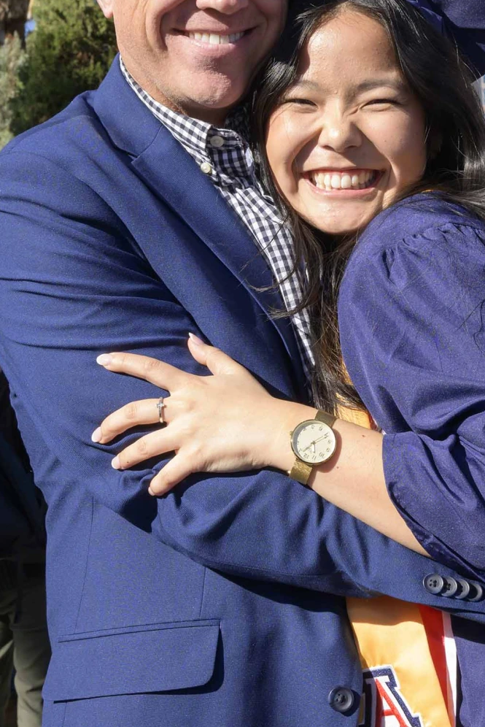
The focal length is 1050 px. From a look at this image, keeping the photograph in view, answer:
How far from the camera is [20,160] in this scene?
164 centimetres

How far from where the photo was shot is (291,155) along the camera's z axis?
1.79 m

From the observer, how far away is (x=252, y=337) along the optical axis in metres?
1.61

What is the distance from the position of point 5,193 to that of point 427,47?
2.40ft

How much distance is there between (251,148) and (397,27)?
326 mm

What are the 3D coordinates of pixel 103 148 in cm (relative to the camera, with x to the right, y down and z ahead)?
(-22, -34, 165)

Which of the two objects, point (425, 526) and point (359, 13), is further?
point (359, 13)

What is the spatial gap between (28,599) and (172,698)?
283cm

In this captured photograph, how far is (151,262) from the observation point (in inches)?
62.8

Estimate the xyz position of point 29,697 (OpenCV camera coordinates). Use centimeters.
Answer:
(-82, 129, 418)

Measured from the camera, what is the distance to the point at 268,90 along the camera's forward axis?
180cm

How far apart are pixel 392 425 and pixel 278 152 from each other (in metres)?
0.55

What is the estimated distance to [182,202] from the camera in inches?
66.0

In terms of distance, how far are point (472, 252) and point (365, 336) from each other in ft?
0.64

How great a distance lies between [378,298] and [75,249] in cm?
45

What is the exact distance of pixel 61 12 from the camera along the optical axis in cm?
915

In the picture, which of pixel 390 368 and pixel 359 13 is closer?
pixel 390 368

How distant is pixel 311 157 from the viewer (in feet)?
5.81

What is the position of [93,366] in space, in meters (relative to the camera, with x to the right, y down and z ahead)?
(-0.21, 0.00, 1.52)

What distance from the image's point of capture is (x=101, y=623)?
4.98 ft

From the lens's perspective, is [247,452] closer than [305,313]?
Yes
